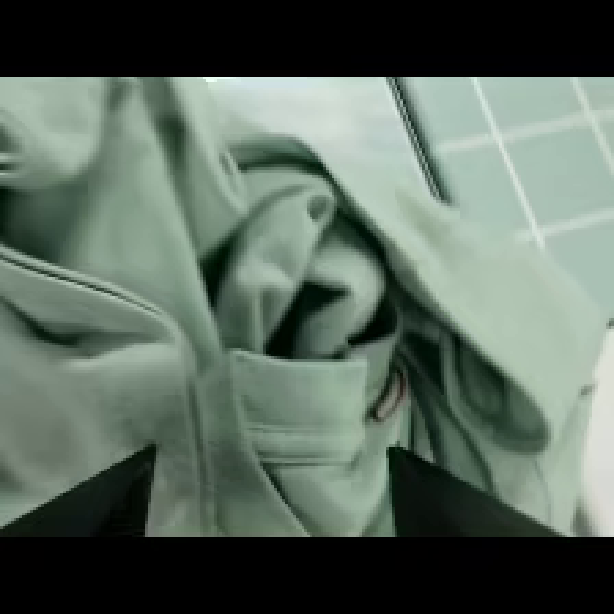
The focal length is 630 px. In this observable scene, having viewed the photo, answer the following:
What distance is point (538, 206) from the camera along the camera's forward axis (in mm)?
301

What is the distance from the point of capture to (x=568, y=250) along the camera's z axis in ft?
0.973

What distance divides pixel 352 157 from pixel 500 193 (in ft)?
0.241

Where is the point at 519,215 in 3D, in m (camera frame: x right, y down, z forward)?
(0.120, -0.060, 0.298)

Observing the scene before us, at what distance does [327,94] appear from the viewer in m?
0.299

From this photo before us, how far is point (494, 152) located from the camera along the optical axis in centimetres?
30.5

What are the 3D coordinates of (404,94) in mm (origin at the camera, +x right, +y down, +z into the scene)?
(67, -121, 306)

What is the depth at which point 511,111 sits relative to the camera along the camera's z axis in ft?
1.025

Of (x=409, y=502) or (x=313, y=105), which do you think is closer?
(x=409, y=502)

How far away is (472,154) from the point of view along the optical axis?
0.303m

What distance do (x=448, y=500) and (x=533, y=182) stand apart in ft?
0.684

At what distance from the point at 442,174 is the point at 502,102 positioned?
2.12 inches

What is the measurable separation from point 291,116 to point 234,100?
28 millimetres

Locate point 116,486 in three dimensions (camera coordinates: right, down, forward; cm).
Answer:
(-3.8, 3.7, 16.1)

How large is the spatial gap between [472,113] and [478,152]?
21 millimetres

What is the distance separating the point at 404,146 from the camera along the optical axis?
0.299m

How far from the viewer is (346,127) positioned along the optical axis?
0.972 ft

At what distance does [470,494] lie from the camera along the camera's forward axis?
6.12 inches

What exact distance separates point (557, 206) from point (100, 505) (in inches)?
10.13

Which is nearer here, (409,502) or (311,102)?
(409,502)
